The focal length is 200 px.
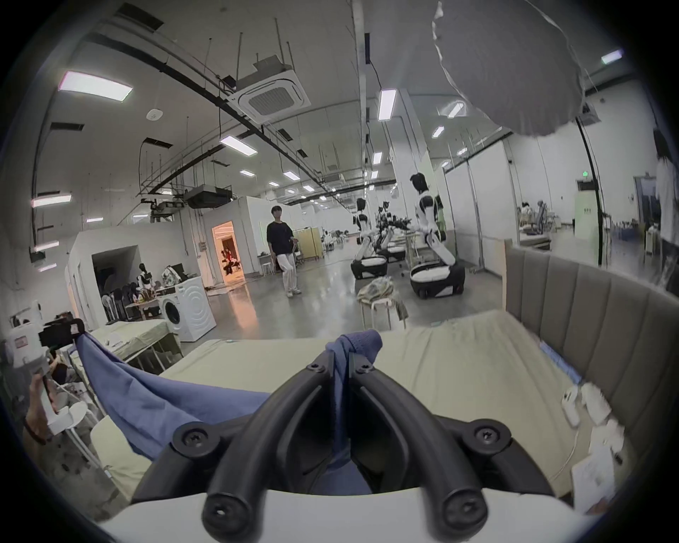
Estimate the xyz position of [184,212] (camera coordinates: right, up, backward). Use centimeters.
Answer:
(-604.5, 230.9, -615.6)

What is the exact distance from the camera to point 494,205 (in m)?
2.118

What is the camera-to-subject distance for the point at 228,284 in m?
6.696

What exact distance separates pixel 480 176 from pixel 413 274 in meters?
1.821

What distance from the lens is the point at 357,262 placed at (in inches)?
156.42

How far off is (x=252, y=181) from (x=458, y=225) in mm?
8393

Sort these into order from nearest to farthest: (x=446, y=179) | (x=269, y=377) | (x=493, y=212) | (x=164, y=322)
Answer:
(x=269, y=377) < (x=164, y=322) < (x=493, y=212) < (x=446, y=179)

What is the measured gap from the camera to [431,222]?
2150mm

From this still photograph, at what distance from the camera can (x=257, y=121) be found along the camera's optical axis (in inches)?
105.84

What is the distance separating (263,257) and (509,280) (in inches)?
289.32

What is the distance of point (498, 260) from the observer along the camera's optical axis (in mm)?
2311

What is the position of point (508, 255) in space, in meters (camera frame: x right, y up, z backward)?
(0.857, 0.084, -0.788)

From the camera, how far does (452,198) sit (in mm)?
3418

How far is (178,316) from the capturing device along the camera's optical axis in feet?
7.182

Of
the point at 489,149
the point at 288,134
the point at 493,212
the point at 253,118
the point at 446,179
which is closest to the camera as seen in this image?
the point at 489,149

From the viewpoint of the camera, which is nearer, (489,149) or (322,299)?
(489,149)

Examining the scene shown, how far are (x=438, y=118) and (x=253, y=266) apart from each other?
9248mm

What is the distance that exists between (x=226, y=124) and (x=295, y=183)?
4.099 m

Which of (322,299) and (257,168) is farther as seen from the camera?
(257,168)

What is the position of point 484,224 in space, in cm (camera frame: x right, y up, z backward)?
(221.3, 72.6, -249.9)

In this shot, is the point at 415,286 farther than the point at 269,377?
Yes

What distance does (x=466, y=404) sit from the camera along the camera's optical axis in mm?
443

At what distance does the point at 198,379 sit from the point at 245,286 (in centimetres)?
558.5
